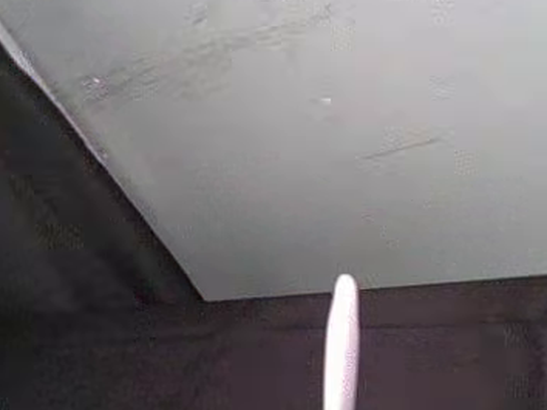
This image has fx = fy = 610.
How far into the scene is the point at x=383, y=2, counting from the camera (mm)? Somewhere near 657 mm.
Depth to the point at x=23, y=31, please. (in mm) 877 mm.
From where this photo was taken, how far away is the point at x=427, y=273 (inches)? Depth: 34.5 in.
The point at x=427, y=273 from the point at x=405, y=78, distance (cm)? My estimate is 30.5 cm.
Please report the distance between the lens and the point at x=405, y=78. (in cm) Approximately 70.3 cm.
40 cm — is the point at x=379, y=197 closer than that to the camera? nope
